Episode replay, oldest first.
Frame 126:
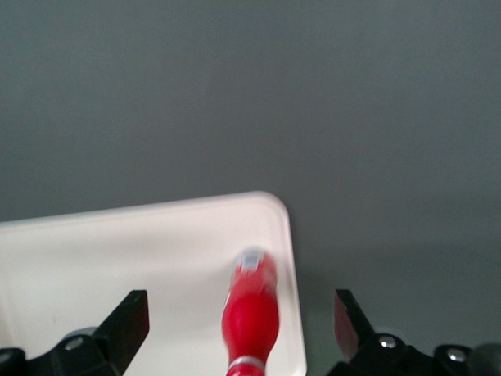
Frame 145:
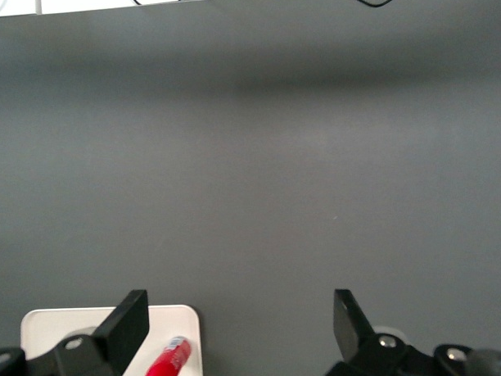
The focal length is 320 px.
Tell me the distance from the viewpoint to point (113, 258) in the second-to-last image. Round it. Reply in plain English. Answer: 39 cm.
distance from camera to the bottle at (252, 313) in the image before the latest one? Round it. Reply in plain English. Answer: It's roughly 26 cm from the lens.
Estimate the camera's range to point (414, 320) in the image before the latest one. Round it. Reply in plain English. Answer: It's roughly 39 cm from the lens.
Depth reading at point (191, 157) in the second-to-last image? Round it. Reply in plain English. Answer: It's about 36 cm away.
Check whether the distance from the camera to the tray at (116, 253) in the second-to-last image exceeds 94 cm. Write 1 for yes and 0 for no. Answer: 0
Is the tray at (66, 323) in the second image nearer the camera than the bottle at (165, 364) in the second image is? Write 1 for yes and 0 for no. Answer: 0
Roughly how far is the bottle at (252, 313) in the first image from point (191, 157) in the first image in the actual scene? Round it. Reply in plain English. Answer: About 18 cm.
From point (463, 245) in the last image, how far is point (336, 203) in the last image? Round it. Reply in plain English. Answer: It's about 26 cm.
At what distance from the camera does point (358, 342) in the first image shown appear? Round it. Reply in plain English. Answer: It's 10 cm away.
